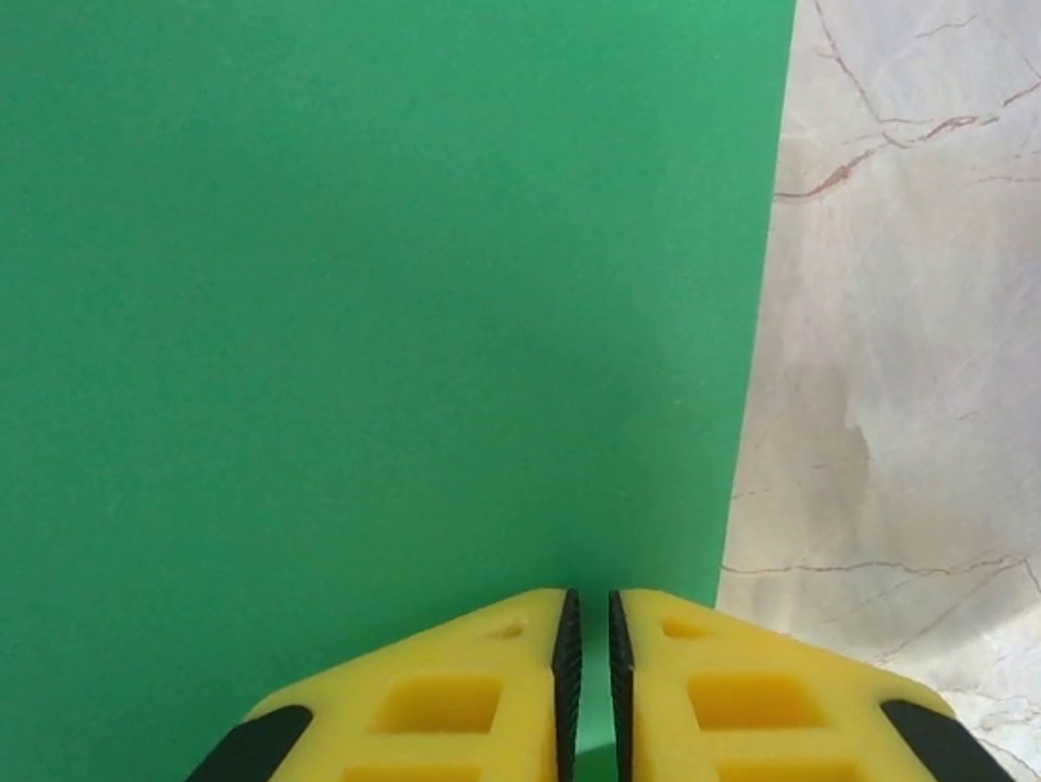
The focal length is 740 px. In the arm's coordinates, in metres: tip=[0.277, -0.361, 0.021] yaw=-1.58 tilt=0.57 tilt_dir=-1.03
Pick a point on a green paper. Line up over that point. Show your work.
Green paper: at (382, 222)
Going straight down, the gripper lands at: (586, 619)
Offset right in the image ~ -0.023 m
Offset up in the image ~ 0.050 m
Image right, in the arm's axes = (cos(yaw), sin(yaw)) = (cos(-1.58), sin(-1.58)) = (-0.009, -1.000)
Image up, in the arm's axes = (-sin(yaw), cos(yaw)) = (1.000, -0.009)
Move = offset right * image right + offset up * image up = -0.023 * (-0.009, -1.000) + 0.050 * (1.000, -0.009) = (0.050, 0.023) m
Goal = tip + move = (0.277, -0.361) + (0.050, 0.023) = (0.327, -0.338) m
Distance to move = sqrt(0.050**2 + 0.023**2) = 0.055 m
Already lined up (within 0.02 m)? 0.055 >= 0.02, so no
